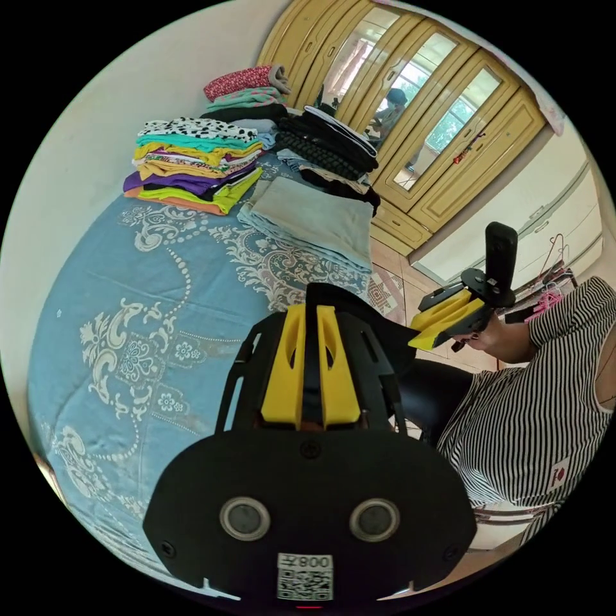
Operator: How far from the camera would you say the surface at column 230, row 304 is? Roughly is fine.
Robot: 0.55 metres.
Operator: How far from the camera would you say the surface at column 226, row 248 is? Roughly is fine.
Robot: 0.62 metres.
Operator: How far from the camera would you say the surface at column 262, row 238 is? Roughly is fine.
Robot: 0.69 metres.
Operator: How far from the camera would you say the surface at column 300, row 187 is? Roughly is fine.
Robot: 0.77 metres.
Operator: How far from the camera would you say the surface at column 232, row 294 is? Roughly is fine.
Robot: 0.57 metres.
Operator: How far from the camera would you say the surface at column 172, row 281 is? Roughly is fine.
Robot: 0.51 metres.
